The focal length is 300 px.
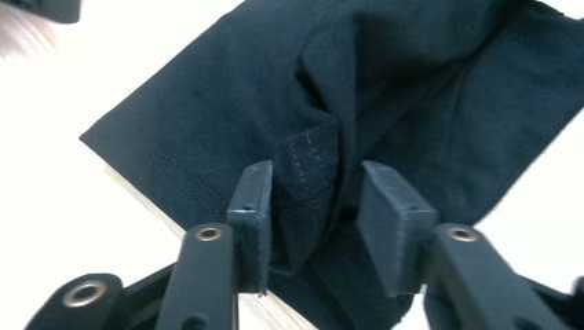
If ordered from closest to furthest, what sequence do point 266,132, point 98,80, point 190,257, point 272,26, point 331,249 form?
point 190,257
point 331,249
point 266,132
point 272,26
point 98,80

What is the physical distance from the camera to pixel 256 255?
72 mm

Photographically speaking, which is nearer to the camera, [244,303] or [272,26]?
[244,303]

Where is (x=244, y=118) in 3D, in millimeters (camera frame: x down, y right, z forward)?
(-23, -24, 153)

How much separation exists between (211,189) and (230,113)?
4.2cm

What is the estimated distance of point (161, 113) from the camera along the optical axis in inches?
6.31

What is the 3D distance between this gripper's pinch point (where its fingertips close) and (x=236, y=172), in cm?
4.7

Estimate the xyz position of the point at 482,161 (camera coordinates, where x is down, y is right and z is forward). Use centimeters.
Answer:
(-0.1, 8.1, 12.6)

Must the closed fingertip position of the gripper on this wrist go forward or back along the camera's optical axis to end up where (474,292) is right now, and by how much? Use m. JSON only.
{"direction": "back", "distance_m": 0.061}

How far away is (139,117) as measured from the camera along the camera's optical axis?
6.24 inches

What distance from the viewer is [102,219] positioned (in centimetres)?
15.8

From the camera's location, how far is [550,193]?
151 millimetres

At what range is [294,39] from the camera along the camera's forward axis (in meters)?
0.160

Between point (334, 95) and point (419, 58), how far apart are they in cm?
4.6

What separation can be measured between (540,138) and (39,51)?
0.306m

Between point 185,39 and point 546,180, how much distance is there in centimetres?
23.4

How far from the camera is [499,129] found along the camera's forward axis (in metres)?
0.133

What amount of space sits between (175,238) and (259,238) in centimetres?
9.7

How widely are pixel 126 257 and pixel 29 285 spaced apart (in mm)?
47

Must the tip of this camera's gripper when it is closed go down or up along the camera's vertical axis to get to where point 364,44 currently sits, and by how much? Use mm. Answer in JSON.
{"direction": "up", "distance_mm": 54}

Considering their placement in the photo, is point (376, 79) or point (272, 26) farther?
point (272, 26)

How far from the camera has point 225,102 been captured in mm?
160

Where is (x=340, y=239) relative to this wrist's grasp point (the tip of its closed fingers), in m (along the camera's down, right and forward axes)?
(0.024, 0.011, 0.010)

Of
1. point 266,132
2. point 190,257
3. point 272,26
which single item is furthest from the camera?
point 272,26

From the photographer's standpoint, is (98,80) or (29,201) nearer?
(29,201)

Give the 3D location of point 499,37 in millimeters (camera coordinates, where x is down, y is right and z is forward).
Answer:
(-66, 108, 155)

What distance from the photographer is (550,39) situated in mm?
147
